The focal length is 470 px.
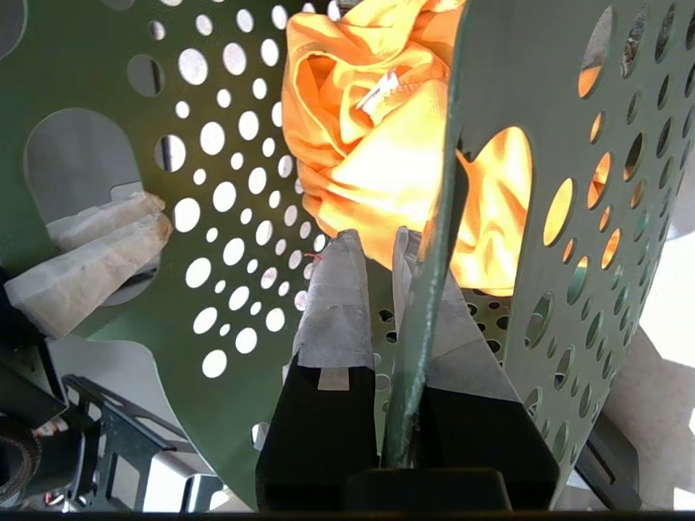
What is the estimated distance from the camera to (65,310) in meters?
0.197

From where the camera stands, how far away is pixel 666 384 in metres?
0.585

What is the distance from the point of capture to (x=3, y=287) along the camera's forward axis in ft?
0.620

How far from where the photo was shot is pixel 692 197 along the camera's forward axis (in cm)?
51.7

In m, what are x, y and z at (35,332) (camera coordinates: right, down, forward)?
(-0.134, 0.031, 0.196)

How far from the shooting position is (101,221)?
0.212 meters

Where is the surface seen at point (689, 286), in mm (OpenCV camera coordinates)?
(395, 30, 543)

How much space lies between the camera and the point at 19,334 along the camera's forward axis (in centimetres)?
18.8

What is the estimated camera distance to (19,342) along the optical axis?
185 millimetres

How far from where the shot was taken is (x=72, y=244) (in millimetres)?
205

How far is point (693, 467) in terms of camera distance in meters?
0.591

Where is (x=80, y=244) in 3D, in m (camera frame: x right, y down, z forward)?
(-0.120, -0.007, 0.205)
